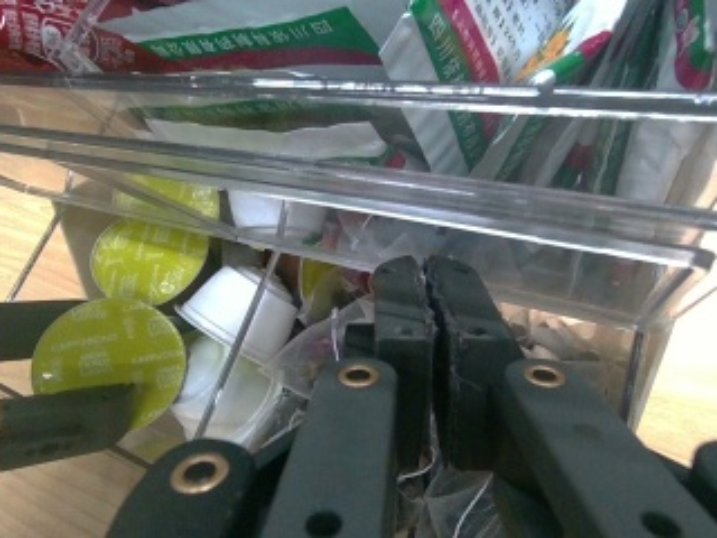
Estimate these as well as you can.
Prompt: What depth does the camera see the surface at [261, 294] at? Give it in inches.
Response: 7.8 inches

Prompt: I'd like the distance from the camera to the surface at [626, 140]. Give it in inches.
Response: 3.8 inches

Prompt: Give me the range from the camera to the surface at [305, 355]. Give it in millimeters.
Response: 202 millimeters

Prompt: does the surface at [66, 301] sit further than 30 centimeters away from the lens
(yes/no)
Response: no

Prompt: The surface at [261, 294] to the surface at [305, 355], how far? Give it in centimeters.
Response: 3.1 centimeters

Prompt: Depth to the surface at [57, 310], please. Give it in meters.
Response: 0.202 meters

